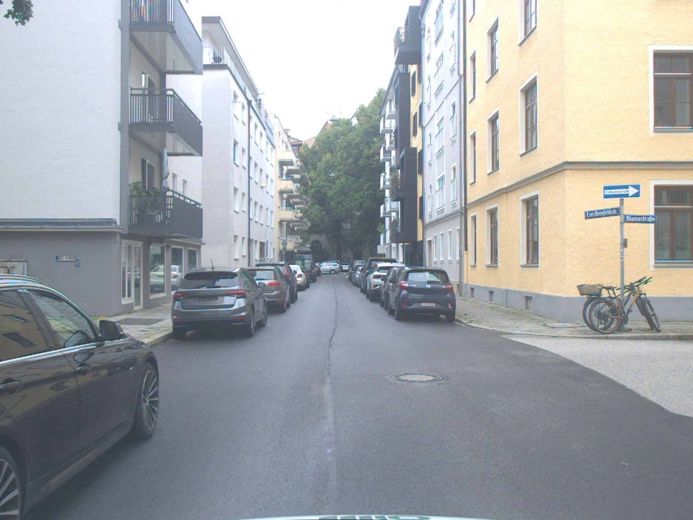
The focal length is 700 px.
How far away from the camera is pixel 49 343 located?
166 inches

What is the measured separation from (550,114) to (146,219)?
1171cm

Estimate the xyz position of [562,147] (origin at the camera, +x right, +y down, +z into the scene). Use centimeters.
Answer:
(566, -281, 1840)

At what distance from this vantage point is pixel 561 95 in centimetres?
1838

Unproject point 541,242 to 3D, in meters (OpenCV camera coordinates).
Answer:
(5.60, -0.47, 20.16)

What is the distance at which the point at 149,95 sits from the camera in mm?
23021

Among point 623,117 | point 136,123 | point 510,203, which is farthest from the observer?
point 510,203

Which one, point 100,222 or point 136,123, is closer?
point 100,222

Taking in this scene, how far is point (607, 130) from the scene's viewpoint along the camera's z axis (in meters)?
18.1

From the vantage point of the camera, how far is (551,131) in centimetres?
1928

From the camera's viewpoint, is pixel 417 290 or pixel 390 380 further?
pixel 417 290

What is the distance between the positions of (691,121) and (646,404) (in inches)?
518

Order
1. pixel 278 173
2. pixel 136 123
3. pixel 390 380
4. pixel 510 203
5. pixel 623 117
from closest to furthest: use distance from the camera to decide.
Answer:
pixel 390 380
pixel 623 117
pixel 136 123
pixel 510 203
pixel 278 173

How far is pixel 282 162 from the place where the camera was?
230 feet

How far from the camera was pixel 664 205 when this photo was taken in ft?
59.9

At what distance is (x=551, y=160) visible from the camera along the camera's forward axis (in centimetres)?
1922

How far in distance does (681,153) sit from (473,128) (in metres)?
12.0

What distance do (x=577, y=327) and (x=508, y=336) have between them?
305cm

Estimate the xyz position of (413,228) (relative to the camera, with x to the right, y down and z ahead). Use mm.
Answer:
(4549, -2031, 47567)

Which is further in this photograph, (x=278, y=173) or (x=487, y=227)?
(x=278, y=173)

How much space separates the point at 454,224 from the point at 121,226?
18.5 meters

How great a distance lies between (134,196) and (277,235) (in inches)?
1840

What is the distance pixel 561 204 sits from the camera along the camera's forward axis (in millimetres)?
18470
